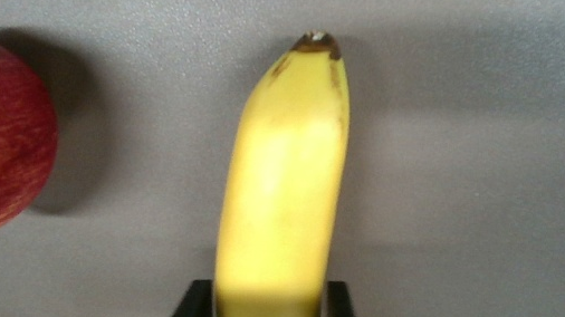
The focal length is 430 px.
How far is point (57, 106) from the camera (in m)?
0.168
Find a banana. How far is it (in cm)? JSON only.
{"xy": [293, 134], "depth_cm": 12.0}
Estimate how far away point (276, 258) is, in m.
0.126
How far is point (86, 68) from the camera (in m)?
0.163
